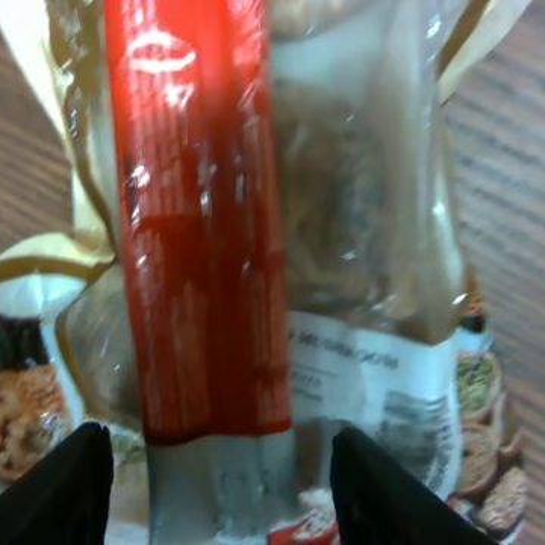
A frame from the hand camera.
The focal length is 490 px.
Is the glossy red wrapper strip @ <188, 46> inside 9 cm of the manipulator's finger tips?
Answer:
Yes
